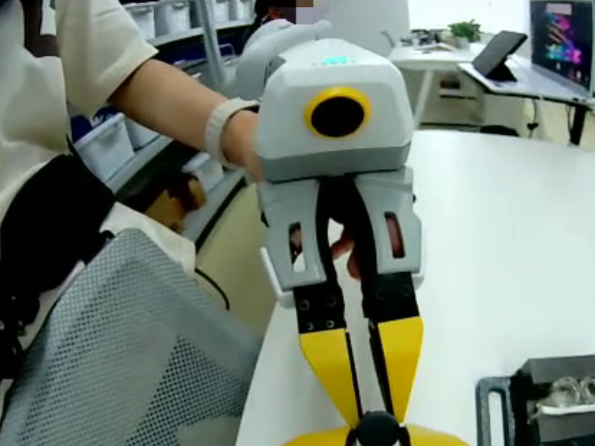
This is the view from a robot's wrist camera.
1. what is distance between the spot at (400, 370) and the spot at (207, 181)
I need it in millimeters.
About 2026 mm
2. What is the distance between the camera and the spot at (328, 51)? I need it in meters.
About 0.126 m
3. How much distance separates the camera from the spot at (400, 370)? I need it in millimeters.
About 111 mm
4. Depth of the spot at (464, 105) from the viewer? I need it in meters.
About 3.072 m
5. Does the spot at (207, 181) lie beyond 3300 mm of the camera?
No
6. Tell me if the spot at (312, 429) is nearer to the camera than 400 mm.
Yes
